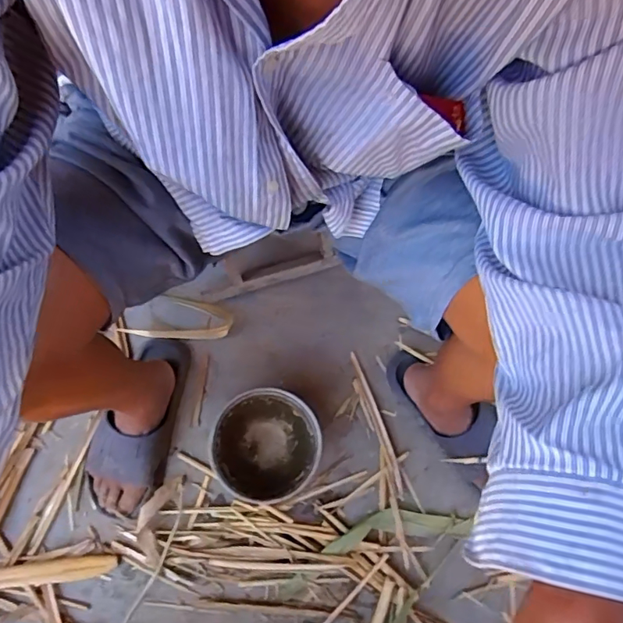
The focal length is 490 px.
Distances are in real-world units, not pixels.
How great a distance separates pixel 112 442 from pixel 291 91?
1.922 feet

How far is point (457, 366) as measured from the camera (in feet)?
1.843

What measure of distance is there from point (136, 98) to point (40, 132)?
8.5 cm

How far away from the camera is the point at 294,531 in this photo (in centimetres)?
74.9

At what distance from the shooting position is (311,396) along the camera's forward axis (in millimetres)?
826

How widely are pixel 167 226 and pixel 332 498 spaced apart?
0.518 m

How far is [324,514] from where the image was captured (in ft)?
2.486

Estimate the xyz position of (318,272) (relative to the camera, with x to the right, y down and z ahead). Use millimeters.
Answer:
(12, -71, 906)

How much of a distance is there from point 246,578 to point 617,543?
0.604m

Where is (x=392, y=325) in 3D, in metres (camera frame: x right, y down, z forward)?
(0.144, 0.026, 0.877)

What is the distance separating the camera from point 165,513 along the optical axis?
2.433 ft

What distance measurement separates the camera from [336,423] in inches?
31.83

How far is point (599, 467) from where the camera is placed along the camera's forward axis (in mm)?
270

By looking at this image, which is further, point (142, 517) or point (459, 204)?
point (142, 517)

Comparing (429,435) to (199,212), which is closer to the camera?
(199,212)

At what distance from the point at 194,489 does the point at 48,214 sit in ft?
1.754

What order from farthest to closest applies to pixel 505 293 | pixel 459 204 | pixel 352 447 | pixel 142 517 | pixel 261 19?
1. pixel 352 447
2. pixel 142 517
3. pixel 459 204
4. pixel 505 293
5. pixel 261 19

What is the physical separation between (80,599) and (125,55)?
0.768 metres

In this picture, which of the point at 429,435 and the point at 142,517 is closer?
the point at 142,517

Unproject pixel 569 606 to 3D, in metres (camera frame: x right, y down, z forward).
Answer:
(0.129, 0.148, 0.247)

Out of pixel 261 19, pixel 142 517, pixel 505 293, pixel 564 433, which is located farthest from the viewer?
pixel 142 517

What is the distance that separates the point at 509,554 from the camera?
27.5 cm

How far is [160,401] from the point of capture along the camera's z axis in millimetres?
743
